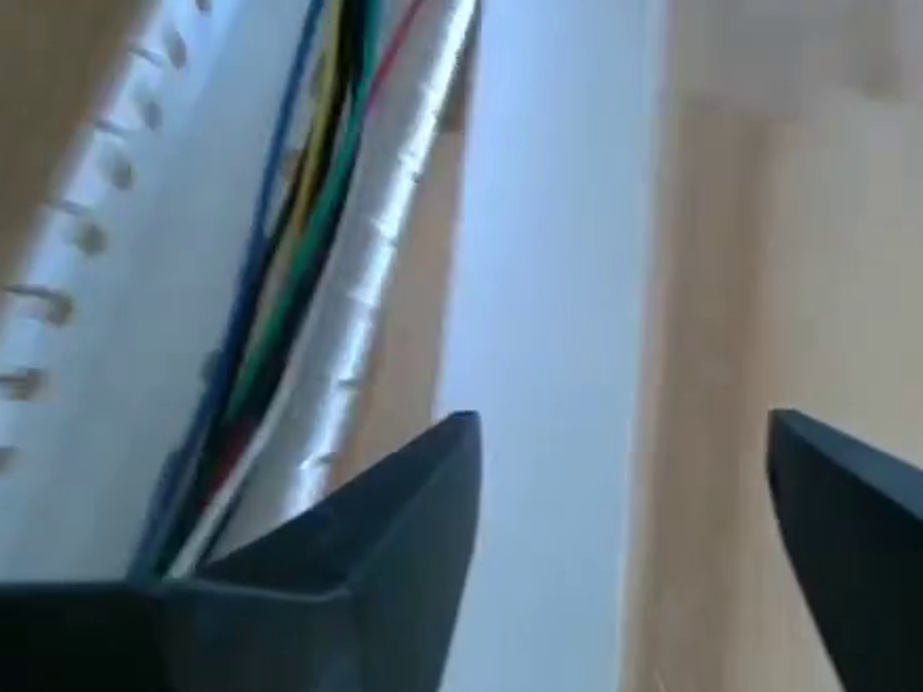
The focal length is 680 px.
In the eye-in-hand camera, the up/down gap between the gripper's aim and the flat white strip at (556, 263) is 7 millimeters up.
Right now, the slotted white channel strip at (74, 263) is 124 millimeters from the gripper tips.
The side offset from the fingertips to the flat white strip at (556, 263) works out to 13 millimeters to the left.
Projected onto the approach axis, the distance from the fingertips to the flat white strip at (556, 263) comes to 83 millimeters.
